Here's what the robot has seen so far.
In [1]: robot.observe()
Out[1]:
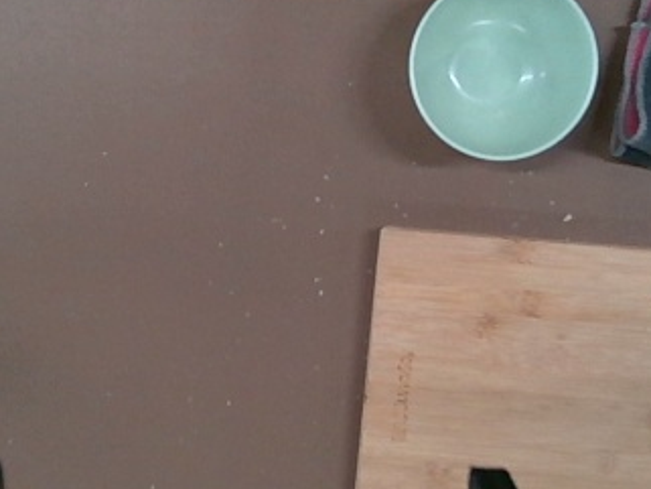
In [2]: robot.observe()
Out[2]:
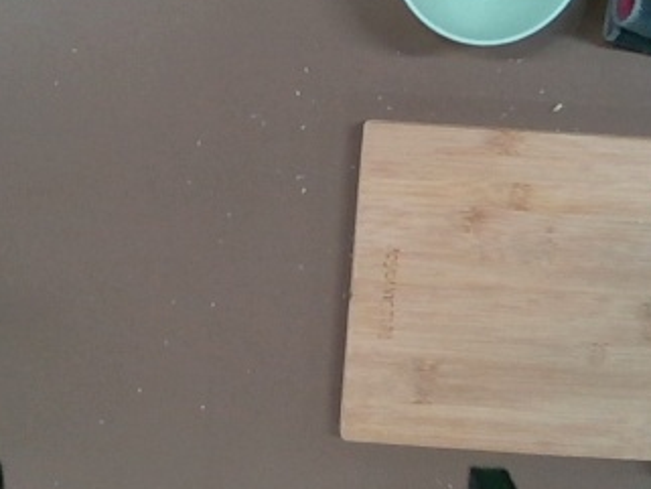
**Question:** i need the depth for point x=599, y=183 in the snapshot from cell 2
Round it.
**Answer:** 54 cm

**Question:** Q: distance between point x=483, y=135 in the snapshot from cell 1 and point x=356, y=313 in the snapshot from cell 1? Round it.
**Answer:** 16 cm

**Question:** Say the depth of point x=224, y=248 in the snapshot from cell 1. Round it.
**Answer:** 57 cm

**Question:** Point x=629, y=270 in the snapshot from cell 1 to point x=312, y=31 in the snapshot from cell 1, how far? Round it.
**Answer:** 28 cm

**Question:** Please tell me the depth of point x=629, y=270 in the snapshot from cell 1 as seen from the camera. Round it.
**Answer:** 56 cm

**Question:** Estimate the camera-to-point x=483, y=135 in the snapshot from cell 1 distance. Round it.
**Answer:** 53 cm

